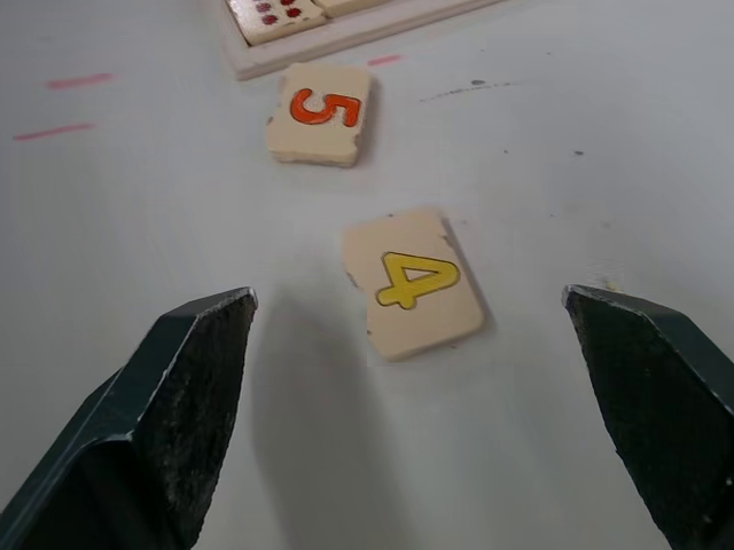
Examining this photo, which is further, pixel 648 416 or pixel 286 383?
pixel 286 383

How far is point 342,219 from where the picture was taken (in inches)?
4.75

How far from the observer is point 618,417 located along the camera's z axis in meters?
0.082

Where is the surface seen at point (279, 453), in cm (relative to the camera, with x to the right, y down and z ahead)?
(-1.9, 3.8, 9.5)

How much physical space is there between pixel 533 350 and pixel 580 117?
7.8 cm

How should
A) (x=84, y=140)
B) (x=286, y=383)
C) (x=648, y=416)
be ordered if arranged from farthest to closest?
(x=84, y=140)
(x=286, y=383)
(x=648, y=416)

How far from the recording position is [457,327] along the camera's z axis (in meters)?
0.107

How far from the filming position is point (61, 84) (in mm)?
143

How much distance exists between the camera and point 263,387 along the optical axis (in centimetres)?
10.1

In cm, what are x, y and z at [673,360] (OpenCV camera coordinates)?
(4.6, 1.3, 6.7)

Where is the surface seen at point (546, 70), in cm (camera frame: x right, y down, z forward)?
(5.8, -6.6, 14.6)

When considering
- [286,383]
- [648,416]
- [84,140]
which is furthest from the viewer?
[84,140]

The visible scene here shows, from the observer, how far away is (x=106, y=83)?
5.65 inches

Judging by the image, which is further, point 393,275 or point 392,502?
point 393,275

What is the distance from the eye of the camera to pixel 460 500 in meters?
0.092

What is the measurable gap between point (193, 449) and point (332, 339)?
0.043 meters

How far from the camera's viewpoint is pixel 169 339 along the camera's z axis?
0.223 feet

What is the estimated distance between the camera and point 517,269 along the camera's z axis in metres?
0.114

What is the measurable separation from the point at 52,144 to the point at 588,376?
16.0 cm

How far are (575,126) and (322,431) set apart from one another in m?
0.114

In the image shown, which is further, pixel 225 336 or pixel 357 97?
pixel 357 97

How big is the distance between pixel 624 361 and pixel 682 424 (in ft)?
0.051
